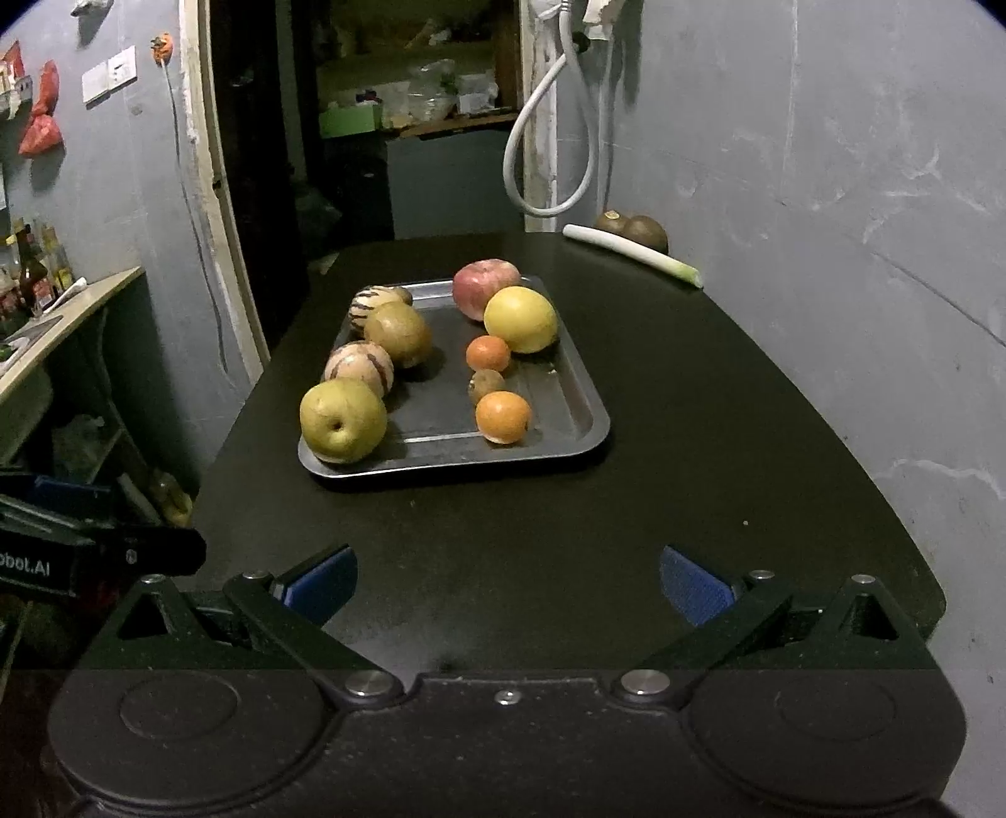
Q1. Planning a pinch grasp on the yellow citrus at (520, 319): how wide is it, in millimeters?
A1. about 65 millimeters

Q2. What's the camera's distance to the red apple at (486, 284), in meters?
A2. about 0.412 meters

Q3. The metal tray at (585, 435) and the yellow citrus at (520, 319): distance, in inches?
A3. about 4.6 inches

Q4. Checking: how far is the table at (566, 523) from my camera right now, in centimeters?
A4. about 26.2 centimeters

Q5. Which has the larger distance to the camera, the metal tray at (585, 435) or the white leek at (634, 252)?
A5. the white leek

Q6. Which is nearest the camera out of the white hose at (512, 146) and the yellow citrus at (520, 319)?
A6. the yellow citrus

